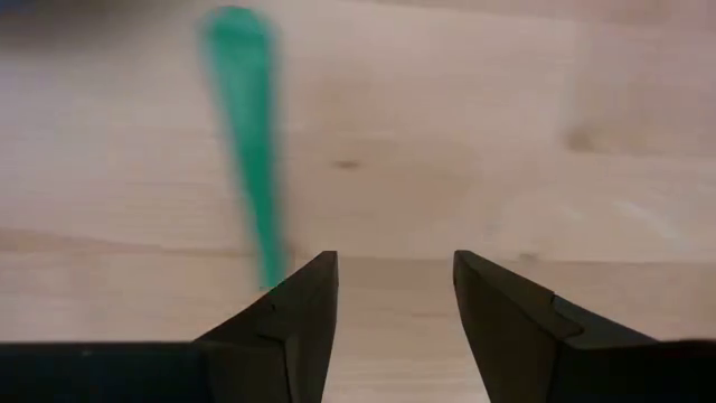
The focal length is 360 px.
Which way must you shift to be aligned with the green-handled utensil: left or right?
(1) left (2) right
-> (1)
Which way in the onboard image, up or down, gets the tool pointing at the green-handled utensil?
(1) down (2) up
-> (2)
How far away from the viewer does the green-handled utensil sit?
(1) 0.12 m (2) 0.20 m
-> (1)
